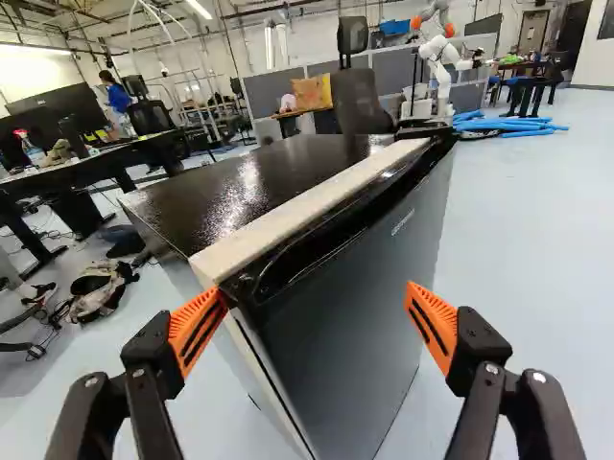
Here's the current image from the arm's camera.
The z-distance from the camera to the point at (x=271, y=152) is 0.48 metres.
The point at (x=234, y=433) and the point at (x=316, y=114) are 3.51 metres apart.
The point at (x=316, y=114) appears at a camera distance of 3.25 metres.
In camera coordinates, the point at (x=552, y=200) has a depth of 1.60 metres.
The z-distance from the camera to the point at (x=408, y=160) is 0.34 metres.
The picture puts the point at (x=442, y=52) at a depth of 2.39 metres.
